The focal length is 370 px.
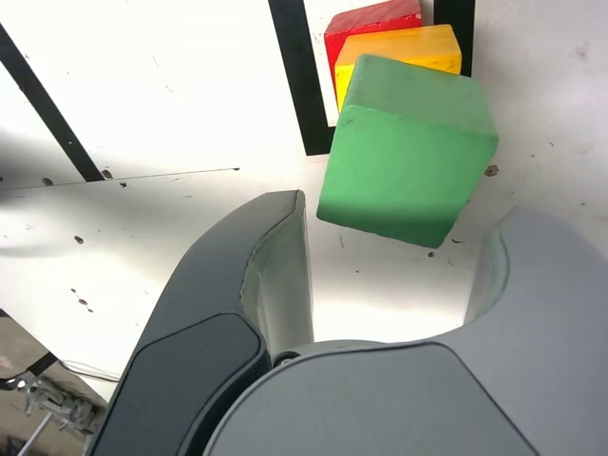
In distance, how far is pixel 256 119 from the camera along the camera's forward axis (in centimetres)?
23.2

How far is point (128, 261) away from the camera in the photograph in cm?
36.2

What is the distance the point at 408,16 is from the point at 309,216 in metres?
0.154

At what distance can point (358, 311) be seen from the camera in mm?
336

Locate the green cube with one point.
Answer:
[409, 158]

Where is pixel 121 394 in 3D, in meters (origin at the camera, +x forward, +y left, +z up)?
(0.064, 0.031, -0.029)

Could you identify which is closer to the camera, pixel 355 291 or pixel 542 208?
pixel 542 208

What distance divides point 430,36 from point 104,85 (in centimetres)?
20.5

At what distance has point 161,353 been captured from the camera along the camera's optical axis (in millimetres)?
70

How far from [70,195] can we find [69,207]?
1.6 centimetres

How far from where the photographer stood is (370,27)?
15.0cm

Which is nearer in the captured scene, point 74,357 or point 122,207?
point 122,207

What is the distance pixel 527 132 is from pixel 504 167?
0.077 feet

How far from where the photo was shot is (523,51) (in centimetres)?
17.9

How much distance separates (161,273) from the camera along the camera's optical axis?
36.2cm

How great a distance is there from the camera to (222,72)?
21.7cm

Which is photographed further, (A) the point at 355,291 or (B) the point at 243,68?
(A) the point at 355,291

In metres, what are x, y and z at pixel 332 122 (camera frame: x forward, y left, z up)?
(0.223, -0.019, 0.064)
